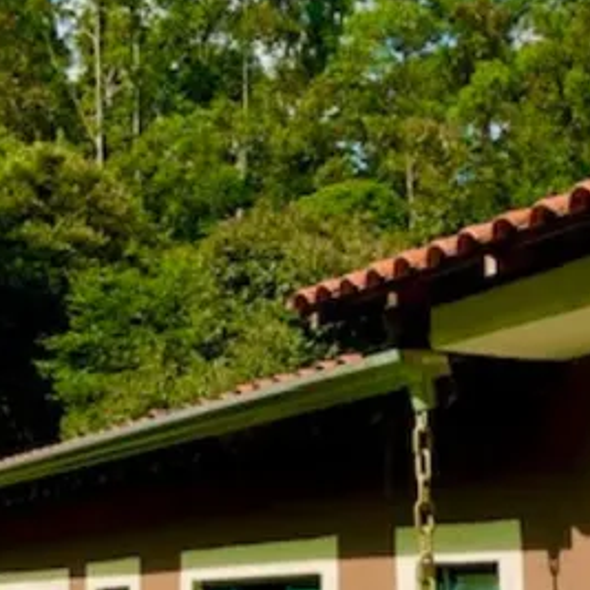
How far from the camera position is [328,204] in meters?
29.0

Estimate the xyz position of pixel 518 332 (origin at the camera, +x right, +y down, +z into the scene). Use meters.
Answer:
(0.86, 0.14, 5.54)

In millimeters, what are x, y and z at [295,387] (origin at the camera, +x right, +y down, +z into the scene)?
(2, 424, 6616)

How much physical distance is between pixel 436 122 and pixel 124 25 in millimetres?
13984

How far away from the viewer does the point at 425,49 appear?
107 ft

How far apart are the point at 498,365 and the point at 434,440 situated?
75 centimetres

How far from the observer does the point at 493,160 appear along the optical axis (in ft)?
86.1

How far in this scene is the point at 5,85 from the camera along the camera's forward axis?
1503 inches

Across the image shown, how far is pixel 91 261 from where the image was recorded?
29111mm

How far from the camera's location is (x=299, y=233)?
2493 cm

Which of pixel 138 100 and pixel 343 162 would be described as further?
pixel 138 100

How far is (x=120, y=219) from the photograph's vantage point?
30.8 meters

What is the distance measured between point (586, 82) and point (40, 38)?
1880cm

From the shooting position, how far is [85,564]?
10.5m

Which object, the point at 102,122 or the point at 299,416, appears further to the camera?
the point at 102,122

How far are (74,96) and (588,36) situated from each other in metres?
17.6

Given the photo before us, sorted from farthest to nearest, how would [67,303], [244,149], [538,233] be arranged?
1. [244,149]
2. [67,303]
3. [538,233]

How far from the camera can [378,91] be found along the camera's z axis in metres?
32.7

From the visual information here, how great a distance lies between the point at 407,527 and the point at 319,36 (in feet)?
112

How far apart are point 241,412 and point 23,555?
5319mm

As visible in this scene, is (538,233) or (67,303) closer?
(538,233)

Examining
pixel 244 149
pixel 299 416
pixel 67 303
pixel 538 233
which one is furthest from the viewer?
pixel 244 149

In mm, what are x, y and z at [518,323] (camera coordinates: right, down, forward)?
(824, 105, 5305)
